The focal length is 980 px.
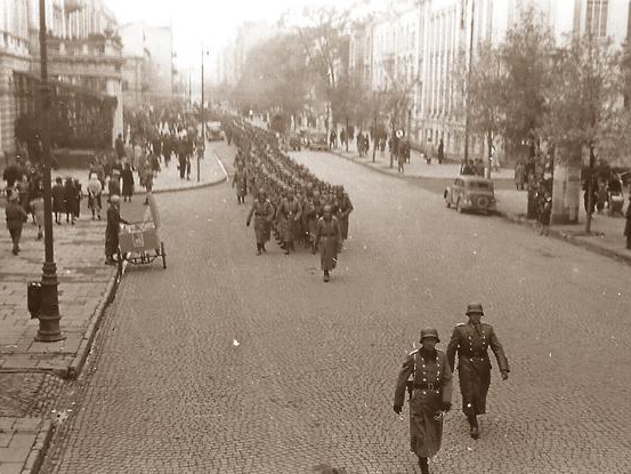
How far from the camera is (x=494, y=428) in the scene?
34.4 ft

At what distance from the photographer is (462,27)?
5386cm

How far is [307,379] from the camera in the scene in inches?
483

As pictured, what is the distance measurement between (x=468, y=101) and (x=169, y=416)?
88.4 feet

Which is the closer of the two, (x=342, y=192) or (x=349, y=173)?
(x=342, y=192)

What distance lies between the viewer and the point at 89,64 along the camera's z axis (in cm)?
5617

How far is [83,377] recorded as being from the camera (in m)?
12.4

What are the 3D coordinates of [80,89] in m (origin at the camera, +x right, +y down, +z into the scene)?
(-11.86, -7.43, 49.23)

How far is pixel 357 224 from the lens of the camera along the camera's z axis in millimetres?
28475

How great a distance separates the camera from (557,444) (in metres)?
10.0

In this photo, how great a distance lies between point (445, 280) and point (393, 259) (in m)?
2.73

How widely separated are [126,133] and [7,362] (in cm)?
5452

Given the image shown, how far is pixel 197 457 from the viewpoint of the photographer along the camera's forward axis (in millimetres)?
9546

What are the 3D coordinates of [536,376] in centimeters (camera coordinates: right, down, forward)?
(282, 177, 1256)

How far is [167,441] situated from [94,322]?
5.39m

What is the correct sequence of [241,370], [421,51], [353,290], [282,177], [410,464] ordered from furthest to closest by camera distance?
[421,51], [282,177], [353,290], [241,370], [410,464]

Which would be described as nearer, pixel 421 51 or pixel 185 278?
pixel 185 278

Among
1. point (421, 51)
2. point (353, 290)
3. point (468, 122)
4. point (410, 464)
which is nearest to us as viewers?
point (410, 464)

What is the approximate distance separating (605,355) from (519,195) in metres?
25.9

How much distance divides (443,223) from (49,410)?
20116 millimetres

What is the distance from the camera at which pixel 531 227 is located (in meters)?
29.6

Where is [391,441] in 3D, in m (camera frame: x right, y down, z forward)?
(0.78, 2.09, 10.05)

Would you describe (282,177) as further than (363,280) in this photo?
Yes
